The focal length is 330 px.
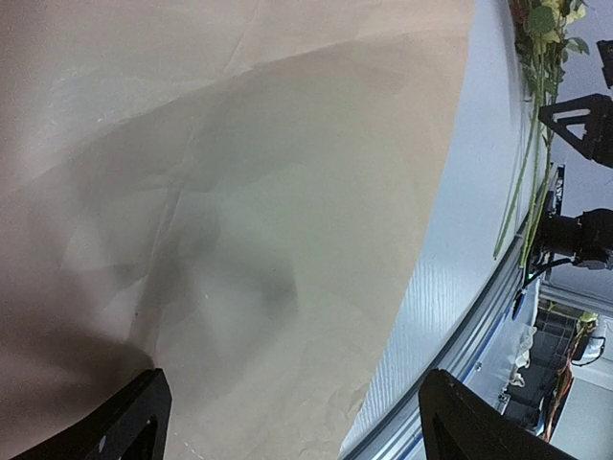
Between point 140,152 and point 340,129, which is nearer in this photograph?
point 140,152

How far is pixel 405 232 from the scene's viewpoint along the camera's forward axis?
0.172 metres

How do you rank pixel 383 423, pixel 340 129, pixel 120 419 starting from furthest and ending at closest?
pixel 383 423 → pixel 340 129 → pixel 120 419

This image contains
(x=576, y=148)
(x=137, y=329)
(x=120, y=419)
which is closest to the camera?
(x=120, y=419)

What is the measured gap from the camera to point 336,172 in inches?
5.07

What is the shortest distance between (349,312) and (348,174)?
0.217 feet

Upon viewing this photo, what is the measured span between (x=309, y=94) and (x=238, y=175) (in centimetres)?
4.1

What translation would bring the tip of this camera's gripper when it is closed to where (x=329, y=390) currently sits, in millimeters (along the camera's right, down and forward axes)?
(16, 36, 63)

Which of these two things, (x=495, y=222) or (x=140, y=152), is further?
(x=495, y=222)

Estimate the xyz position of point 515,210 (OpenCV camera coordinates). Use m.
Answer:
(0.269, -0.017, 0.342)

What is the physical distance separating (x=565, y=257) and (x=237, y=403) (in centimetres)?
54.0

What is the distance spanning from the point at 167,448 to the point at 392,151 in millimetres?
164

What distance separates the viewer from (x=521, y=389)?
2.815 ft

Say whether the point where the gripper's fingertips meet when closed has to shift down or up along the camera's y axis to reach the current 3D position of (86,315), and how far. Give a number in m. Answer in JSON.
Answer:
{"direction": "up", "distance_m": 0.026}

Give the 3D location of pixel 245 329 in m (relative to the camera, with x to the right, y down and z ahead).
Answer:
(-0.019, 0.038, 0.114)

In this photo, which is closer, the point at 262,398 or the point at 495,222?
the point at 262,398

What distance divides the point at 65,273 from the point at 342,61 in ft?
0.401

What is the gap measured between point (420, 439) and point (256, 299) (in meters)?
0.261

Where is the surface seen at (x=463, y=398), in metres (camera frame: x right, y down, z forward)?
(0.043, 0.046, 0.070)

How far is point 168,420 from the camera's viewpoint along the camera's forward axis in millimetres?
90

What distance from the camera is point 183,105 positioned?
85 millimetres

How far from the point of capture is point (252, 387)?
122 mm

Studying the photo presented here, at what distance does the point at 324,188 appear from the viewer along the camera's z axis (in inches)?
4.97

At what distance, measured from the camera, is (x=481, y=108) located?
8.68 inches

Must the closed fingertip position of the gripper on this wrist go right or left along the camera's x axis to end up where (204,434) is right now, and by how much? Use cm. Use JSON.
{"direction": "left", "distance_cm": 3.9}

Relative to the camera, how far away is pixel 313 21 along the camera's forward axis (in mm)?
107

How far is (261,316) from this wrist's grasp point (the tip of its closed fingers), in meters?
0.033
